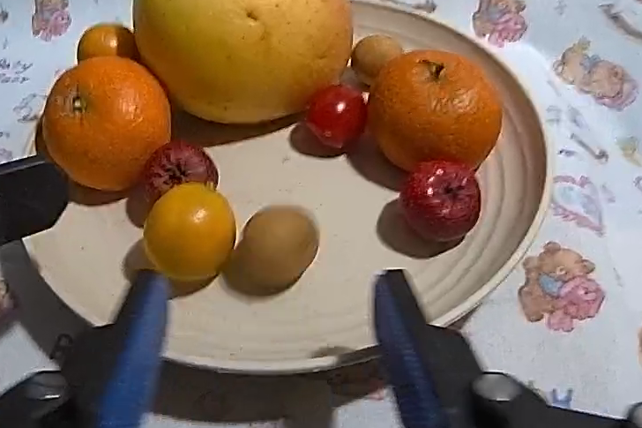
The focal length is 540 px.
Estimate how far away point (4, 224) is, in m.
0.113
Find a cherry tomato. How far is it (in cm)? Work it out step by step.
Location: (335, 115)
Edge pixels: (314, 140), (362, 92)
Size in pixels = sqrt((362 - 314)**2 + (140 - 92)**2) = 68 px
Real size ~ 2.5 cm
Distance = focal length * real size / size in pixels = 540 * 2.5 / 68 = 19.9 cm
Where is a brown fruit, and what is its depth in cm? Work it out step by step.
Location: (273, 260)
Edge pixels: (241, 236), (308, 267)
Size in pixels = sqrt((308 - 241)**2 + (267 - 236)**2) = 74 px
Real size ~ 2.2 cm
Distance = focal length * real size / size in pixels = 540 * 2.2 / 74 = 16.1 cm
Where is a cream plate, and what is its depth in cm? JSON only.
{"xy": [518, 166], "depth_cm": 17.8}
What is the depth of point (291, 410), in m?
0.139
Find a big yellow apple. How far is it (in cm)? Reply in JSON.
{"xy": [242, 20], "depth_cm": 18.3}
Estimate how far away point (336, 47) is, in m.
0.204
